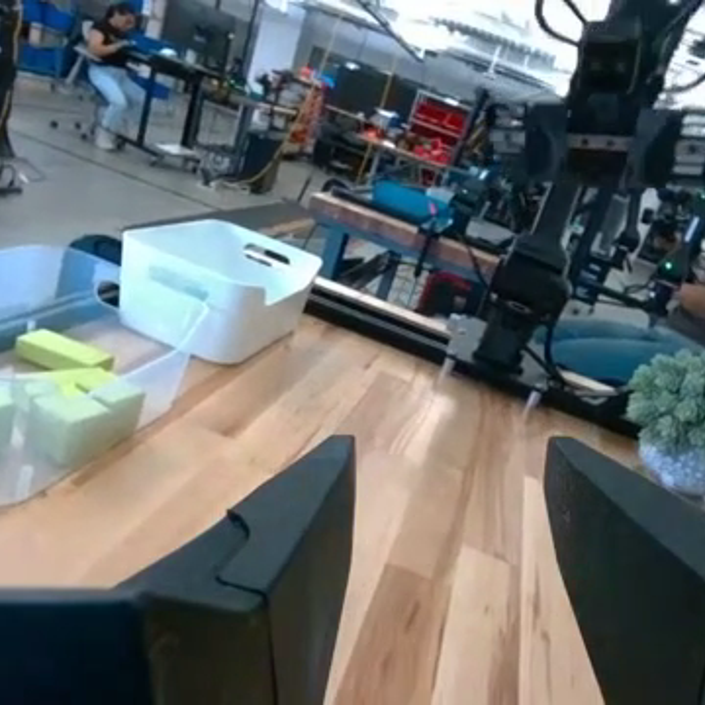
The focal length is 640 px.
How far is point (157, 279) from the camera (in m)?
0.54
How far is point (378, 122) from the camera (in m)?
4.40
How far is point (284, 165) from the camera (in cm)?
465.2
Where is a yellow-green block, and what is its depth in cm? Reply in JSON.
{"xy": [53, 351], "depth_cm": 45.1}
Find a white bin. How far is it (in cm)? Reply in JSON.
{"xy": [192, 267], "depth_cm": 53.3}
